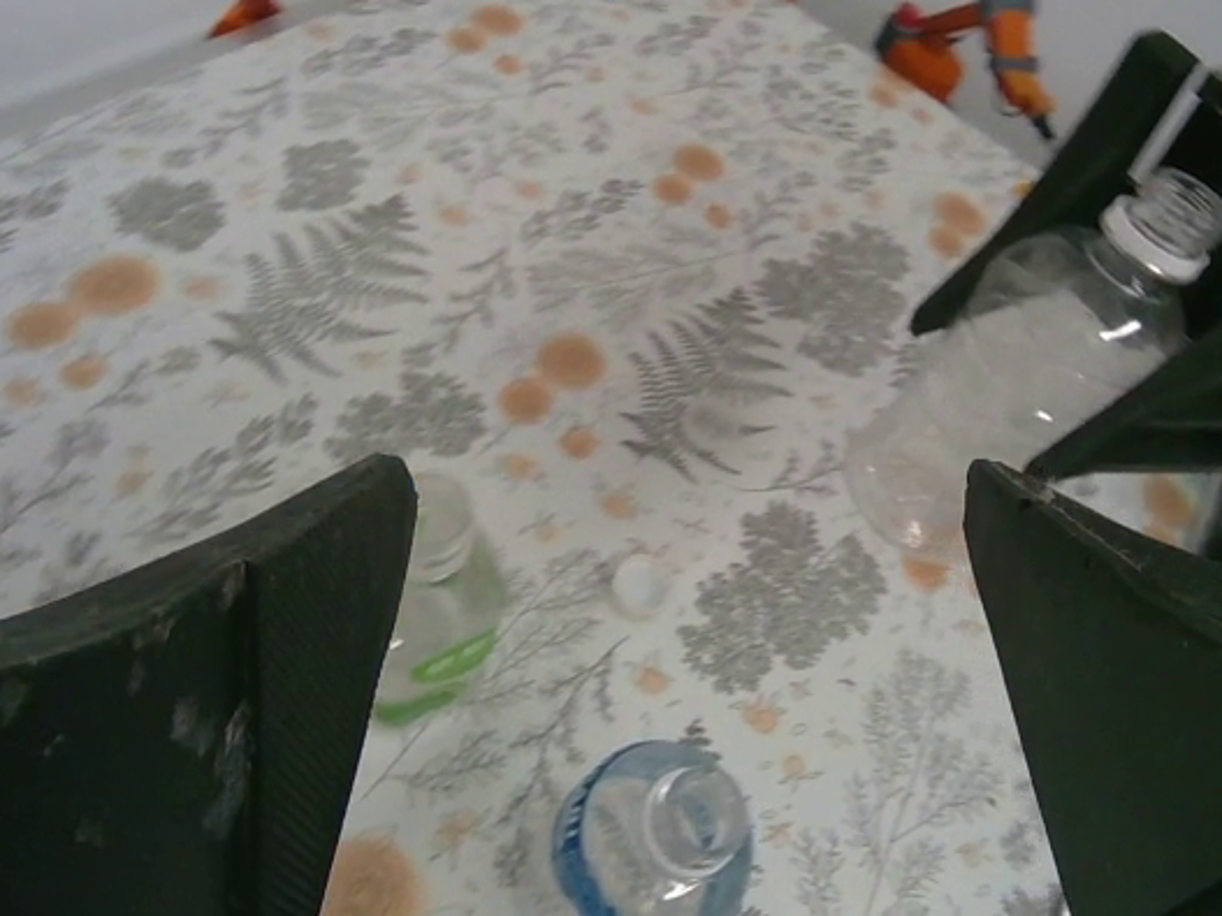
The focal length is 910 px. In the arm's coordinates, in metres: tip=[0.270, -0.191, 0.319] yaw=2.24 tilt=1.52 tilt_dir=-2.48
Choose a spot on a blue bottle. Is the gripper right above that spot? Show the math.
Blue bottle: pixel (664, 840)
Where the gripper would land: (516, 829)
Offset right in the image ≈ 0.034 m
Offset up in the image ≈ -0.026 m
Image right, in the arm's axes = (cos(yaw), sin(yaw)) = (cos(2.24), sin(2.24)) = (-0.620, 0.784)
Image up, in the arm's axes = (-sin(yaw), cos(yaw)) = (-0.784, -0.620)
Move = offset right × image right + offset up × image up = 0.034 × (-0.620, 0.784) + (-0.026) × (-0.784, -0.620) = (-0.001, 0.043) m
Goal = tip + move = (0.270, -0.191) + (-0.001, 0.043) = (0.269, -0.148) m
Distance to move = √((-0.001)² + 0.043²) = 0.043 m
Lined up (within 0.02 m)? 0.043 ≥ 0.02, so no
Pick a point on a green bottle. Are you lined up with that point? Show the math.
Green bottle: pixel (439, 599)
Where the gripper would land: (516, 829)
Offset right in the image ≈ -0.044 m
Offset up in the image ≈ 0.049 m
Image right, in the arm's axes = (cos(yaw), sin(yaw)) = (cos(2.24), sin(2.24)) = (-0.620, 0.784)
Image up, in the arm's axes = (-sin(yaw), cos(yaw)) = (-0.784, -0.620)
Move = offset right × image right + offset up × image up = -0.044 × (-0.620, 0.784) + 0.049 × (-0.784, -0.620) = (-0.011, -0.065) m
Goal = tip + move = (0.270, -0.191) + (-0.011, -0.065) = (0.259, -0.256) m
Distance to move = √((-0.011)² + (-0.065)²) = 0.066 m
Lined up (within 0.02 m)? 0.066 ≥ 0.02, so no
